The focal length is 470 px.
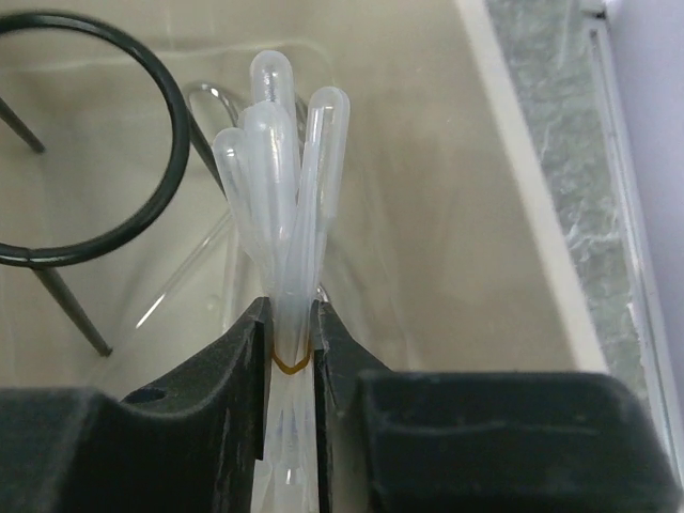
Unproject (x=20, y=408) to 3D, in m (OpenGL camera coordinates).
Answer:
(-0.023, -0.011, -0.032)

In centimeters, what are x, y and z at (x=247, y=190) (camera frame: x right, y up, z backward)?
(-2.9, 2.0, -14.1)

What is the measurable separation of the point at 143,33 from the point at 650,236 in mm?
392

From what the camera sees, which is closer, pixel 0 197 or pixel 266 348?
pixel 266 348

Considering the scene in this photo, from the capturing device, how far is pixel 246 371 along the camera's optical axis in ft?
0.318

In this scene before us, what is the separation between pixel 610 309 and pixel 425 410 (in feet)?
1.128

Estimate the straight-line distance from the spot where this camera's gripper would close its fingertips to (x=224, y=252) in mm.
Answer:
127

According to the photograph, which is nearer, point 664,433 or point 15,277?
point 15,277

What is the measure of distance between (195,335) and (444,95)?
0.571 ft

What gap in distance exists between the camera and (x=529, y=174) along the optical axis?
0.151 meters

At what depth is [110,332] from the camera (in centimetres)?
23.8

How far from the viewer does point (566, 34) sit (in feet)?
1.200

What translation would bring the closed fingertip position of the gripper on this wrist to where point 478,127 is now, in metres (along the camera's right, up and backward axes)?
(0.062, 0.062, -0.012)

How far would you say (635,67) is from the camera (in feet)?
1.299

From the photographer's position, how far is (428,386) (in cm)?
3.5

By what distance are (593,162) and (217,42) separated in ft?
0.904

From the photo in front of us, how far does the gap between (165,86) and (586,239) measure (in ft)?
0.978

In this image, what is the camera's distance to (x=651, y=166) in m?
0.383

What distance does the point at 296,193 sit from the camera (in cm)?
13.9

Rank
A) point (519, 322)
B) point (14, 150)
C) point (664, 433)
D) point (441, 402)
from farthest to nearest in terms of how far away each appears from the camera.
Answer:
1. point (664, 433)
2. point (14, 150)
3. point (519, 322)
4. point (441, 402)

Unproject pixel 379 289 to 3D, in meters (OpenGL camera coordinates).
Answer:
(0.021, -0.019, -0.270)

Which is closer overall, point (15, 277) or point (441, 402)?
point (441, 402)

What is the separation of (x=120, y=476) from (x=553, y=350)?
0.141 metres

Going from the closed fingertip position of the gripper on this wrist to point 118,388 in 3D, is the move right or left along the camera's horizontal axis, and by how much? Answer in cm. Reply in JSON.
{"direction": "left", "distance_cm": 10.2}

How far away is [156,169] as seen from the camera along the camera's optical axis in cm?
26.1

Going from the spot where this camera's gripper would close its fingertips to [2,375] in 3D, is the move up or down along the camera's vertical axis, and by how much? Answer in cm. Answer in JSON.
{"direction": "down", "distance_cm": 3.1}

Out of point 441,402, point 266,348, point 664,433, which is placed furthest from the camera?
point 664,433
